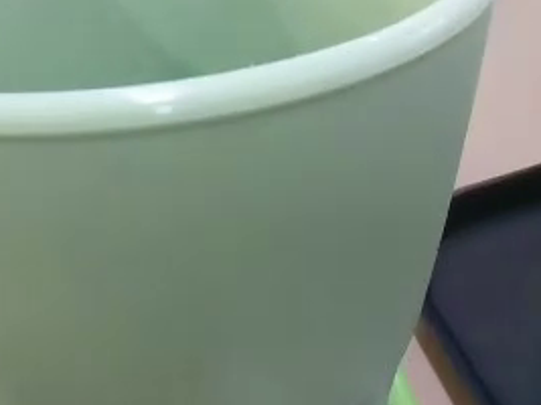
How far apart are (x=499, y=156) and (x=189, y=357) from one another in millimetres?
364

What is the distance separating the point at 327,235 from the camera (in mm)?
63

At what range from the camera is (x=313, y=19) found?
0.112 metres

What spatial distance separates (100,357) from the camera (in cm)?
6.5

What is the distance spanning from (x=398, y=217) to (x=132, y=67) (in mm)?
67

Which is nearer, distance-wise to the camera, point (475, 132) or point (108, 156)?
point (108, 156)

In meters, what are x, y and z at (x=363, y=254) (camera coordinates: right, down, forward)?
(0.009, 0.005, 0.068)

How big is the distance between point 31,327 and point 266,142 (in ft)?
0.090

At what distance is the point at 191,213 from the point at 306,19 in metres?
0.065

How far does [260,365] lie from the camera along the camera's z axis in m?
0.071

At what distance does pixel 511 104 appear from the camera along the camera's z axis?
448 mm

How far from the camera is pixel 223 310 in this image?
6.4 centimetres

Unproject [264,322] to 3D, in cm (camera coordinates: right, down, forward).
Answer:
(0.0, 1.1, 6.7)

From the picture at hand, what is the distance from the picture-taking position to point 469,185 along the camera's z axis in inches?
15.23

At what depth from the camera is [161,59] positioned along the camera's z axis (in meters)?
0.122

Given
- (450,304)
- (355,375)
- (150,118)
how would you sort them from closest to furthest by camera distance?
(150,118) < (355,375) < (450,304)

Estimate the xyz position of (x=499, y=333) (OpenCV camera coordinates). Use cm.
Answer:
(9.8, 5.6, 30.1)

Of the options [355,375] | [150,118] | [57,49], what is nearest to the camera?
[150,118]

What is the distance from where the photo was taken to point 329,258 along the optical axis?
6.5 centimetres

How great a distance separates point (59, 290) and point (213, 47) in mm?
71

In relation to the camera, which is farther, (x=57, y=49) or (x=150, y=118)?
(x=57, y=49)

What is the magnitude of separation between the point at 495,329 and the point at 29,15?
0.252 metres

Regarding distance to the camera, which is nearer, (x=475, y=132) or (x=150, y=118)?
(x=150, y=118)
